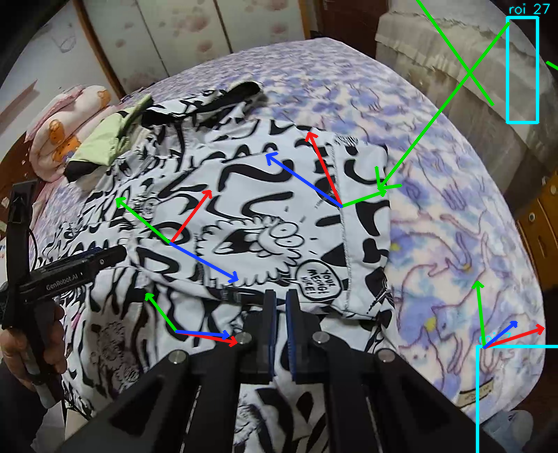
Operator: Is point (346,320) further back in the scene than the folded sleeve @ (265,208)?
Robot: No.
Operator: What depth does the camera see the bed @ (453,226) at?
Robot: 19.4cm from the camera.
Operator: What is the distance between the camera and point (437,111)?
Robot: The depth is 30.0cm.
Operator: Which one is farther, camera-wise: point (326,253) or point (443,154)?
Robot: point (443,154)
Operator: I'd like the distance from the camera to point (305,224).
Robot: Its depth is about 22.6cm.
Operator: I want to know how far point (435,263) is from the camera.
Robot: Around 18.2cm.
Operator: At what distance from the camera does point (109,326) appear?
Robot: Close to 20.1cm.
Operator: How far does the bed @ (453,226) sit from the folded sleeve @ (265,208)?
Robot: It's about 23.4cm.
